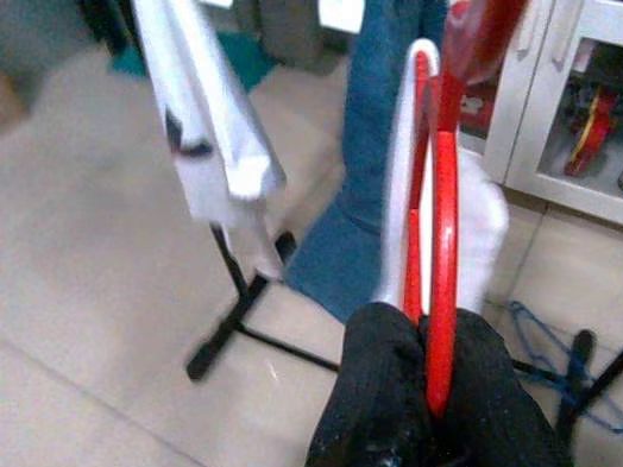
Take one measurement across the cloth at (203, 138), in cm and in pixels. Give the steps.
Real size ≈ 8.7 cm
Opposite edges: (171, 149), (258, 121)
Apparent size = √((258 - 171)² + (149 - 121)²) = 91 px
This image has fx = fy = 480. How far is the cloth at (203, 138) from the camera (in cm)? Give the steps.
Depth = focal length × real size / apparent size = 480 × 8.7 / 91 = 45.9 cm
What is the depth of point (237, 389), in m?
0.894
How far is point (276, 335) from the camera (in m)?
0.958
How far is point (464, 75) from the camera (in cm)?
6.8
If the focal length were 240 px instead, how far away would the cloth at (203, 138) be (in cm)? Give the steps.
Depth = focal length × real size / apparent size = 240 × 8.7 / 91 = 22.9 cm
